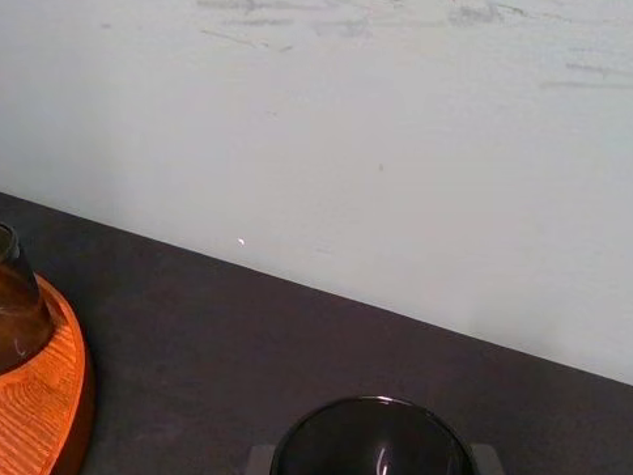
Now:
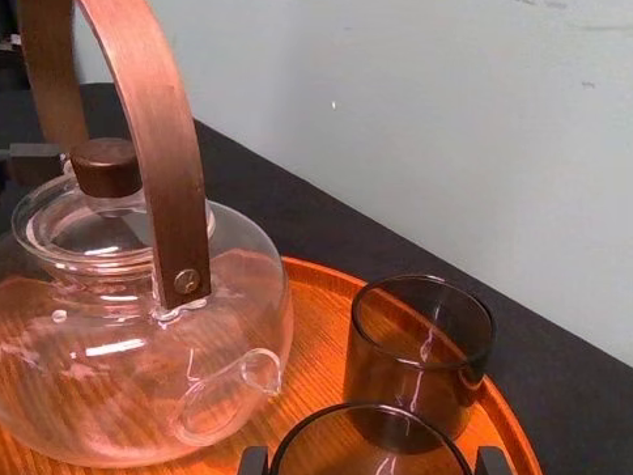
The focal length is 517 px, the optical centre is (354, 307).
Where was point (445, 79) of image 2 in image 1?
[8, 51]
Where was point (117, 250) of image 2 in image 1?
out of view
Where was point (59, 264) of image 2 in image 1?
out of view
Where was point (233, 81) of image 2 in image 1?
out of view
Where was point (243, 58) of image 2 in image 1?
out of view
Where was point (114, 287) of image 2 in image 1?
out of view
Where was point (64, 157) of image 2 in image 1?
out of view
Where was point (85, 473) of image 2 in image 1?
out of view
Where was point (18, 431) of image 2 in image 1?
out of view
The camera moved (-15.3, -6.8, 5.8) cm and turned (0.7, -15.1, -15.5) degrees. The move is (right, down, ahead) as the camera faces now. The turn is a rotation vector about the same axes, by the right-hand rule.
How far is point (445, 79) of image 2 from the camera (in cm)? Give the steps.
Match in image 1: (8, 51)
Lens distortion: small
With the camera's turn undone = (8, 51) rotated by (-0.7, 15.1, 15.5) degrees = (246, 29)
Shift in x = 246 − 445 = -199 px
Pixels from centre = 246 − 354 = -108 px
Depth = (focal length × move right − pixels from centre × move ahead) / shift = (517 × (-15.3) − (-108) × 5.8) / (-199) = (-7910.1 − (-626.4)) / (-199) = -7283.7 / (-199) = 36.6 cm
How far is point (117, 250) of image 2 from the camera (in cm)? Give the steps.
Match in image 1: out of view, so can't triangulate
Estimated depth ≈ 19.8 cm
